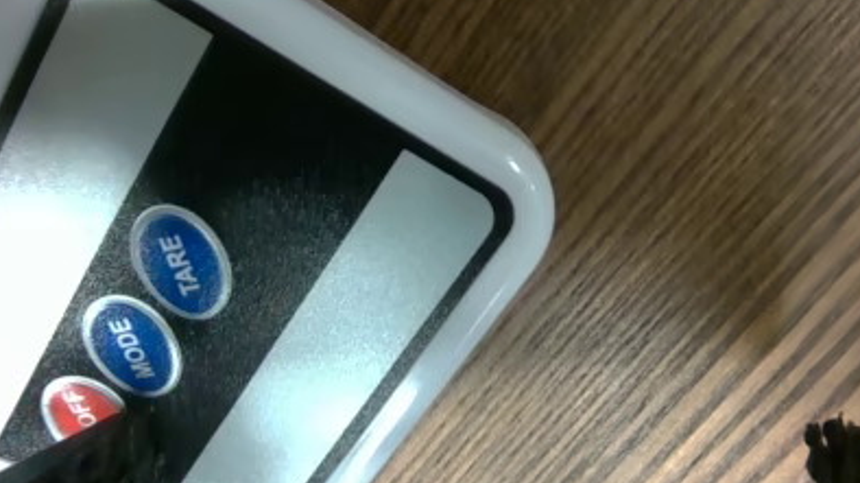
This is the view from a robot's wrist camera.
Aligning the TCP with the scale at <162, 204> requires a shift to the left.
